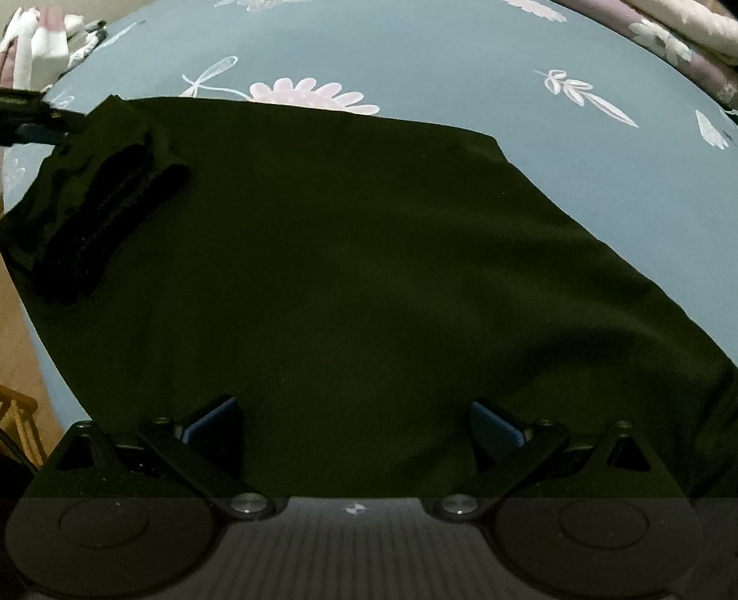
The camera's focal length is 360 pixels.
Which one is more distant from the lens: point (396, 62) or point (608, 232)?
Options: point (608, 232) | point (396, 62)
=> point (396, 62)
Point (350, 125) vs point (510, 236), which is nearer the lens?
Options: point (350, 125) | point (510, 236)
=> point (510, 236)
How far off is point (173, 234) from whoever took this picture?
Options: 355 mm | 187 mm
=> 187 mm
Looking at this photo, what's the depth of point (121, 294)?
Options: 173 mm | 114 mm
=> 173 mm
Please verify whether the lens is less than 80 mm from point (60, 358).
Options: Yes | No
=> No
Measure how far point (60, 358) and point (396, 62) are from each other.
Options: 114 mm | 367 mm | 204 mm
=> 367 mm
